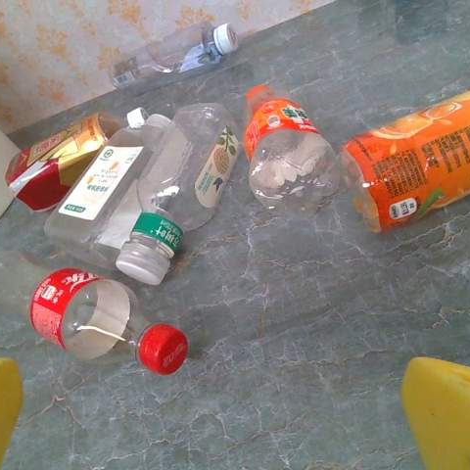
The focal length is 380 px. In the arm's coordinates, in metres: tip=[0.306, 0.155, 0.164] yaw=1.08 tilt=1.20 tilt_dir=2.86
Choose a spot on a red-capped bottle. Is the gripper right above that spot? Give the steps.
Red-capped bottle: at (89, 314)
Spot straight below the gripper: (349, 463)
Gap right in the picture ≈ -0.144 m
Gap up in the picture ≈ 0.093 m
Picture right, in the arm's axes = (cos(yaw), sin(yaw)) = (cos(1.08), sin(1.08)) = (0.471, 0.882)
Picture up, in the arm's axes = (-sin(yaw), cos(yaw)) = (-0.882, 0.471)
Move = gap right × picture right + gap up × picture up = -0.144 × (0.471, 0.882) + 0.093 × (-0.882, 0.471) = (-0.150, -0.083) m
Target = tip + move = (0.306, 0.155) + (-0.150, -0.083) = (0.156, 0.072) m
Distance to move = √((-0.150)² + (-0.083)²) = 0.171 m
Lined up (within 0.02 m)? 0.171 ≥ 0.02, so no
